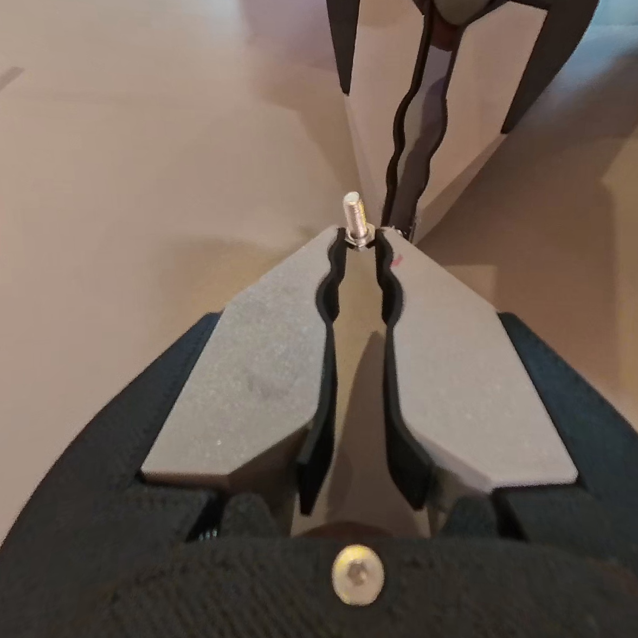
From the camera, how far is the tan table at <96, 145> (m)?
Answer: 0.25 meters
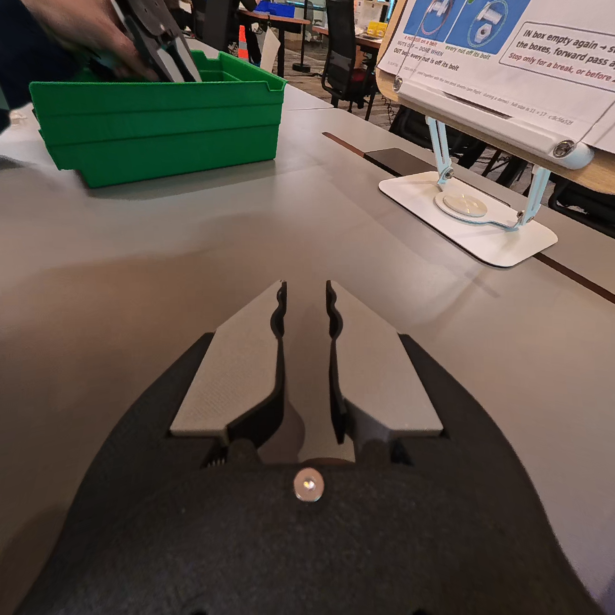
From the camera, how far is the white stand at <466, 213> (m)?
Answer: 0.36 meters
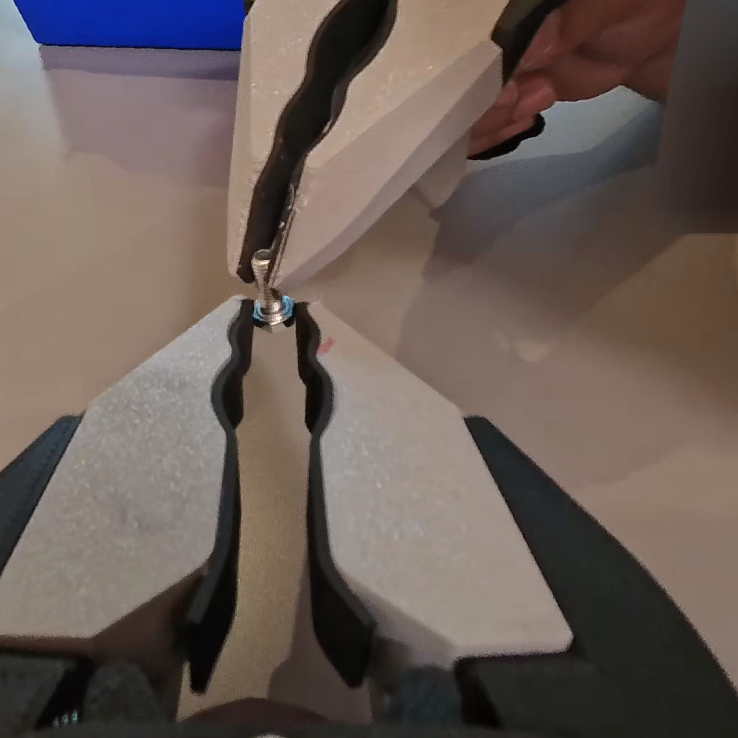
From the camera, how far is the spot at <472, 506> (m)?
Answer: 0.08 meters
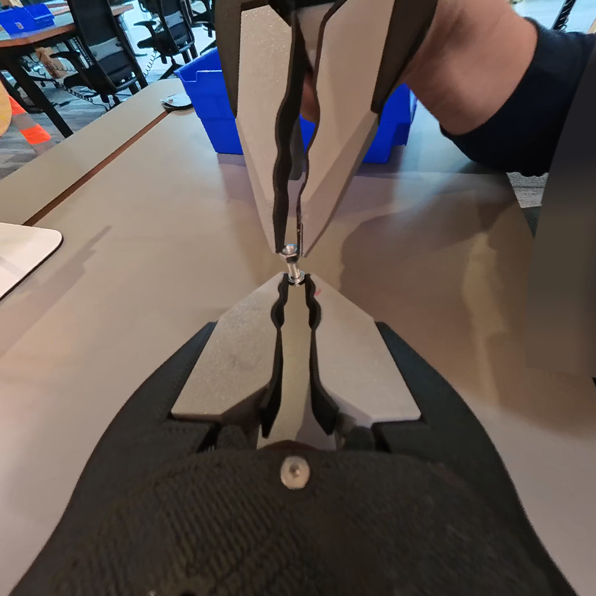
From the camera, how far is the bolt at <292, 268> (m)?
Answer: 0.13 meters
